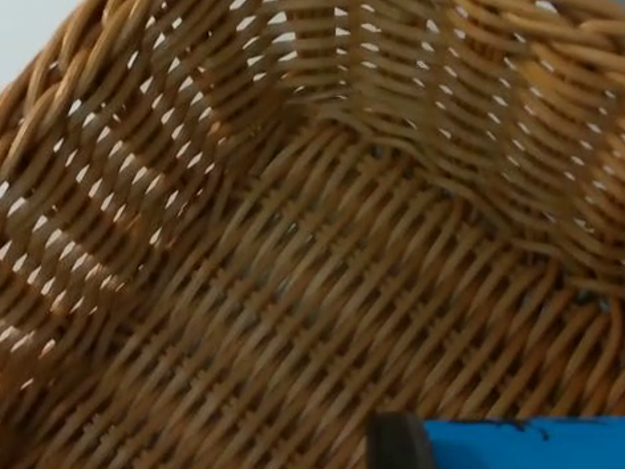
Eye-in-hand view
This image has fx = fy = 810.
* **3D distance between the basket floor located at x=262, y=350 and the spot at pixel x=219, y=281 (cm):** 2.2
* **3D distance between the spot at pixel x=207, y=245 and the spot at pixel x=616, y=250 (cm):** 10.2
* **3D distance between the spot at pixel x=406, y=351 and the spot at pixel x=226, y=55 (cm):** 8.7
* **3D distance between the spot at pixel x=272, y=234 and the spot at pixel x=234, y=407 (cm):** 4.6
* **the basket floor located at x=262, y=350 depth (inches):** 8.1
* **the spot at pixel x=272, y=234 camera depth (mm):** 215
